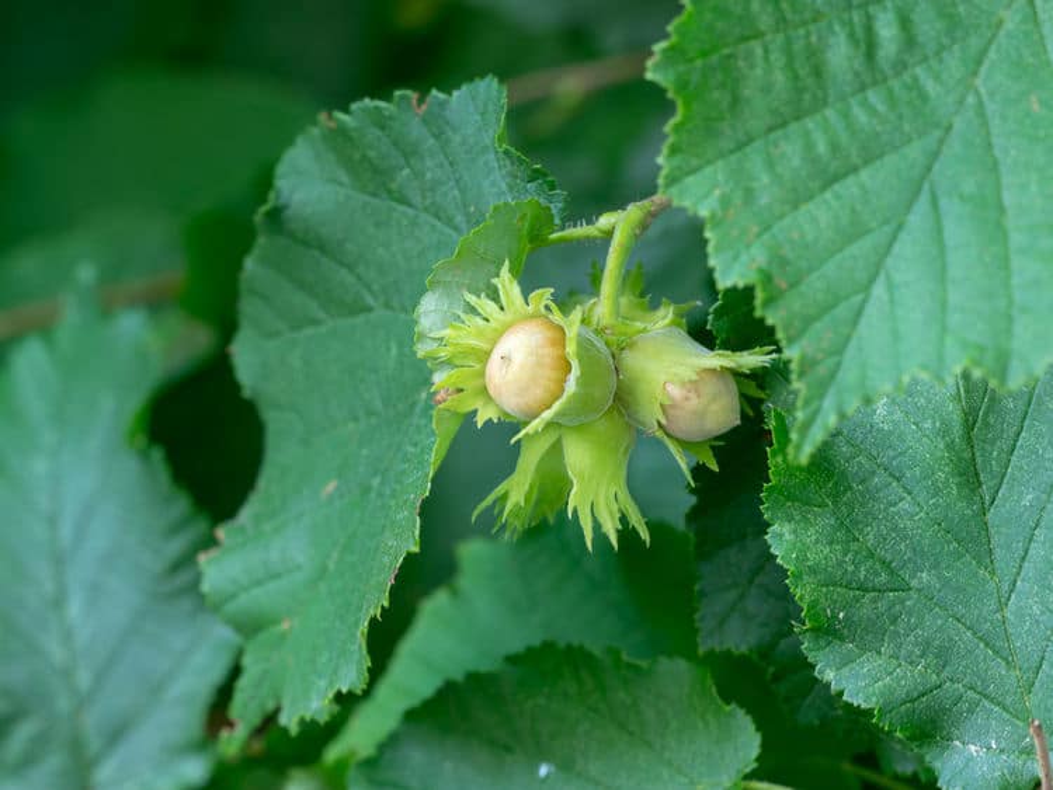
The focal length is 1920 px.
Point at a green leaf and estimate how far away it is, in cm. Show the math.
Location: (346, 378)
Opposite edges: (239, 737), (413, 97)
Size in pixels = √((413 - 239)² + (737 - 97)²) = 663 px
Actual size ≈ 11.8 cm
Distance from the camera = focal length · actual size / size in pixels = 1920 · 11.8 / 663 = 34.2 cm
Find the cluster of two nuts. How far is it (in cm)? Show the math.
Location: (635, 382)
Opposite edges: (489, 359), (736, 399)
Size in pixels = √((736 - 489)² + (399 - 359)²) = 250 px
Actual size ≈ 3.8 cm
Distance from the camera = focal length · actual size / size in pixels = 1920 · 3.8 / 250 = 29.2 cm
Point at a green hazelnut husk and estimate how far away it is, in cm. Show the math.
Location: (677, 386)
Opposite edges: (619, 352), (739, 421)
Size in pixels = √((739 - 619)² + (421 - 352)²) = 138 px
Actual size ≈ 2.1 cm
Distance from the camera = focal length · actual size / size in pixels = 1920 · 2.1 / 138 = 29.2 cm
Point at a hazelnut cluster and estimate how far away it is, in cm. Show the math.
Location: (584, 397)
Opposite edges: (421, 352), (739, 420)
Size in pixels = √((739 - 421)² + (420 - 352)²) = 325 px
Actual size ≈ 4.9 cm
Distance from the camera = focal length · actual size / size in pixels = 1920 · 4.9 / 325 = 28.9 cm
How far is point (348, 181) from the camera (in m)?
0.340
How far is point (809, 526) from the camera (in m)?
0.290
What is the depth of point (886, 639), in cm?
29.6
